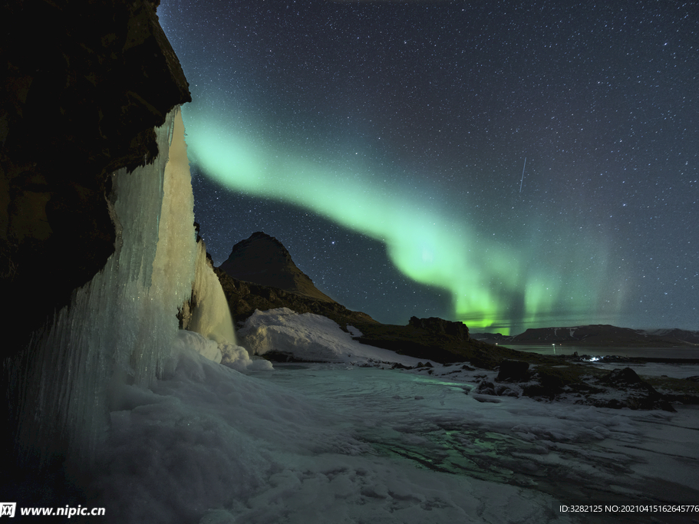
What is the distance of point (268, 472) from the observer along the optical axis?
11.1 feet

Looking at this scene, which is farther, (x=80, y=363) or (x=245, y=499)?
(x=80, y=363)

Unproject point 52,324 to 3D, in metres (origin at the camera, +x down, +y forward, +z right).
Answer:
(0.70, 3.36, -3.34)

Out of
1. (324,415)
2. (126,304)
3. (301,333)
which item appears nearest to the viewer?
(126,304)

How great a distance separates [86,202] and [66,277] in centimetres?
86

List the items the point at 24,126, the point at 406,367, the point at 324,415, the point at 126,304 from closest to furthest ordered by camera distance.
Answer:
1. the point at 24,126
2. the point at 126,304
3. the point at 324,415
4. the point at 406,367

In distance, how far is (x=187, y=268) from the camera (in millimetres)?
8147

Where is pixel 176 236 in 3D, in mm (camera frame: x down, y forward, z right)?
(-605, 7356, -4193)

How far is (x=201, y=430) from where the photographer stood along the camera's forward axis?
3401 mm

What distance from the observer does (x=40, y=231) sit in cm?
305

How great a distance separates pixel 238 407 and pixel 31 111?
171 inches

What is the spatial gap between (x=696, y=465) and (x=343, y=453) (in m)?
4.79

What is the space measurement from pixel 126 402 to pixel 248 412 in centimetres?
168

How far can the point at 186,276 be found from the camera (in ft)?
27.0

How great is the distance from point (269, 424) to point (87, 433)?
7.32 feet

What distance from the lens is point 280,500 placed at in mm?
2917

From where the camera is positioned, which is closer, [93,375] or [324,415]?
[93,375]

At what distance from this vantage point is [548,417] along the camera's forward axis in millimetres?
6684

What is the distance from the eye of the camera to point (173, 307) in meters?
6.75

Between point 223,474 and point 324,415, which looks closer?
point 223,474

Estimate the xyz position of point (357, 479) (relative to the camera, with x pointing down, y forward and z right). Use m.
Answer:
(2.43, 3.50, 0.08)

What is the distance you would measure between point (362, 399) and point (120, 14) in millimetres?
8233

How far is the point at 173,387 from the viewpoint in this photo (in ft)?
14.8
